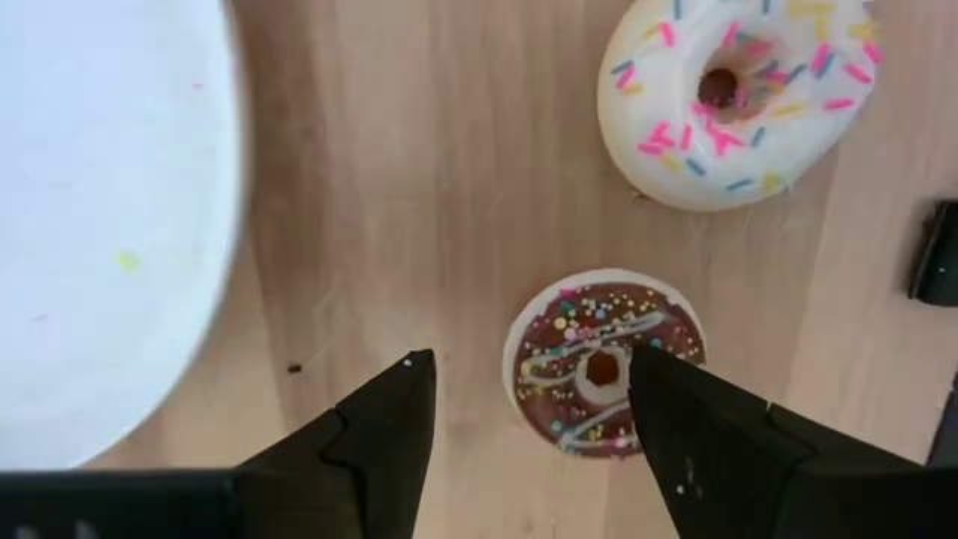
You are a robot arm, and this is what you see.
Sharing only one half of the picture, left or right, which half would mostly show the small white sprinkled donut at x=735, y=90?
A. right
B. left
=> A. right
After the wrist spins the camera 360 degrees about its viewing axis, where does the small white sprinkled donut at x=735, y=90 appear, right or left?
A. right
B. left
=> A. right
